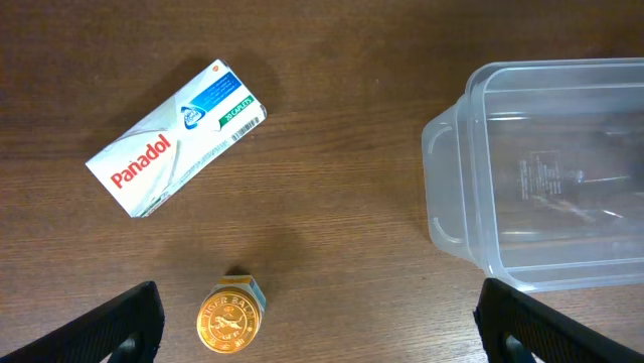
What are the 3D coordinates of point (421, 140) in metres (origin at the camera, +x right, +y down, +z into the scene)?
(0.085, -0.036, 0.284)

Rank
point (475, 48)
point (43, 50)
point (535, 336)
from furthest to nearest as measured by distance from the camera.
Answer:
point (475, 48) > point (43, 50) > point (535, 336)

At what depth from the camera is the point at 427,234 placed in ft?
0.914

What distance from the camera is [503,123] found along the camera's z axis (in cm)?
29.4

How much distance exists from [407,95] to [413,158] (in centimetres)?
5.6

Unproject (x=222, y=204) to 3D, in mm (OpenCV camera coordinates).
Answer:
(-80, 17, 260)

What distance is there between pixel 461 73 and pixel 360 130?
109 millimetres

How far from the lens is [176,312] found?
9.84 inches

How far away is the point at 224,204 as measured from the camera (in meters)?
0.260

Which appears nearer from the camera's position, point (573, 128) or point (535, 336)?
point (535, 336)

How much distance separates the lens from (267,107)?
10.62 inches

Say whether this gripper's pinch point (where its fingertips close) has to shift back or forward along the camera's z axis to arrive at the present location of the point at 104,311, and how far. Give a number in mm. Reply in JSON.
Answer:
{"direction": "back", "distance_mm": 21}

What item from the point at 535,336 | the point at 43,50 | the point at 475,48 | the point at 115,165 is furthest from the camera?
the point at 475,48

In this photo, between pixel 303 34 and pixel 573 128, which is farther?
pixel 573 128

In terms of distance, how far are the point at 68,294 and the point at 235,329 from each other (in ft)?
0.464

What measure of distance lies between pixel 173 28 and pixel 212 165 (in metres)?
0.118

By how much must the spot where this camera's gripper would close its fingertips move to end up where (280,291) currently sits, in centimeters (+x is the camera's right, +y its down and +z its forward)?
(-3.3, 5.3, 16.5)

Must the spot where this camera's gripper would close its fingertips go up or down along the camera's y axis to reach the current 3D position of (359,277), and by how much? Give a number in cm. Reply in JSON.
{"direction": "down", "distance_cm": 4.4}

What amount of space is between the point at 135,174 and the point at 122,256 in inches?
2.75

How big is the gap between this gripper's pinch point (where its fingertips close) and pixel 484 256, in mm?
122

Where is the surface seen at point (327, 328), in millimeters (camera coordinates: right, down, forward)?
(4, 117, 263)

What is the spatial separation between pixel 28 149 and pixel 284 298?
226mm

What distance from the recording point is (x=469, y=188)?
0.191 meters

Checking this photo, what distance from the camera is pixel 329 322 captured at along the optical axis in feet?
0.864

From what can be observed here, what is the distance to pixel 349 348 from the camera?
10.38 inches

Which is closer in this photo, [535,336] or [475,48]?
[535,336]

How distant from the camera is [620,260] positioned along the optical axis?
291mm
